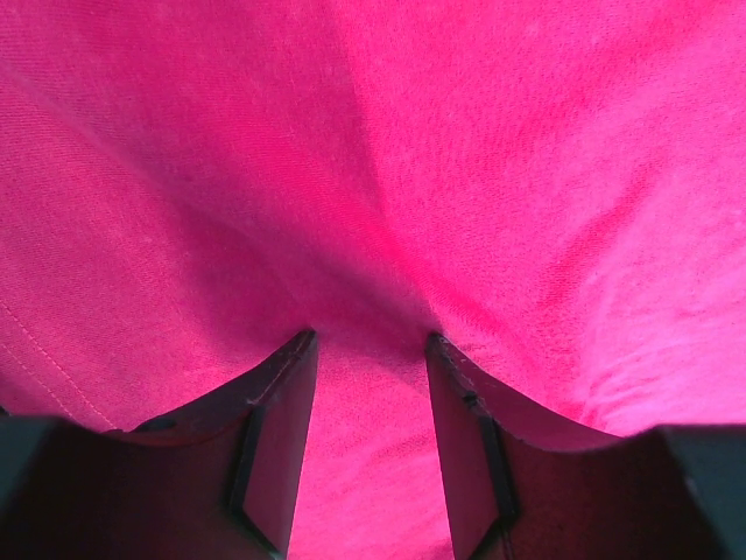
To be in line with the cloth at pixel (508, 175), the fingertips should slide 4.0 centimeters right.
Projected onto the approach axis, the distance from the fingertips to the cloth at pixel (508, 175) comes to 2.6 centimeters.
